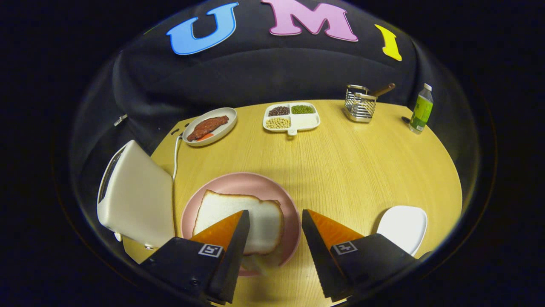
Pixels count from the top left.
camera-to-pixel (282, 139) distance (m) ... 0.339
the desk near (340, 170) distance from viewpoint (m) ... 0.251
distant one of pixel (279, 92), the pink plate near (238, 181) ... pixel (279, 92)
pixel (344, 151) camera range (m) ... 0.284
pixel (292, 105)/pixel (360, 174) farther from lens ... pixel (292, 105)
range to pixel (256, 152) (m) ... 0.321
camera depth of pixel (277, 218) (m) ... 0.177
